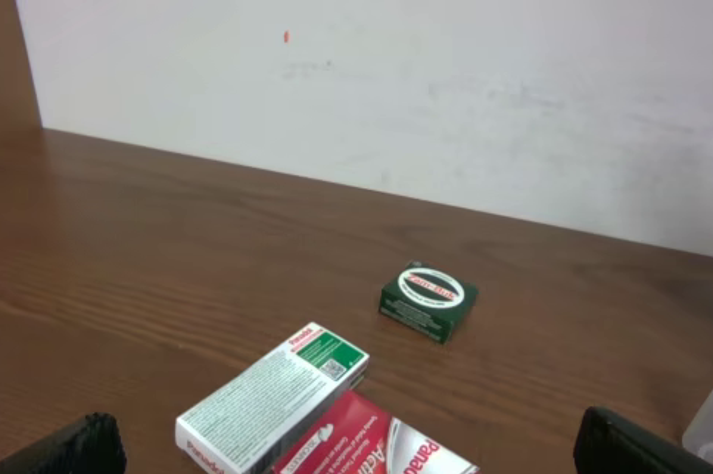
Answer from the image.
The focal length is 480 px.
Distance from the claw tips to the dark green box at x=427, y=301 is estimated at 11.7 inches.
